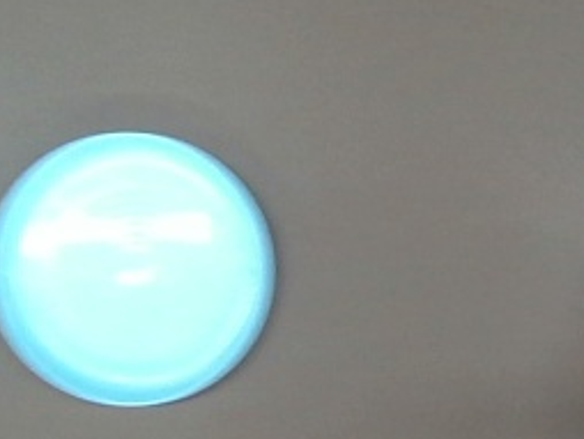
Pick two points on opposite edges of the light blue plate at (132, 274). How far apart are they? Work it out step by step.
True span ≈ 18.5 cm
Opposite edges: (129, 134), (129, 405)
Apparent span = 405 - 134 = 271 px
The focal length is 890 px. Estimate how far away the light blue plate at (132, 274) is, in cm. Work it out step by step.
Distance from the camera = focal length · true span / apparent span = 890 · 18.5 / 271 = 60.8 cm
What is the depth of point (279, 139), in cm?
62.6
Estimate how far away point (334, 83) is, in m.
0.627
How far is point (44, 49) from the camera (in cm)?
60.6
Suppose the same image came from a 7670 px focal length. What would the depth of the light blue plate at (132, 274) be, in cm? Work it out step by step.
Distance from the camera = focal length · true span / apparent span = 7670 · 18.5 / 271 = 523.6 cm
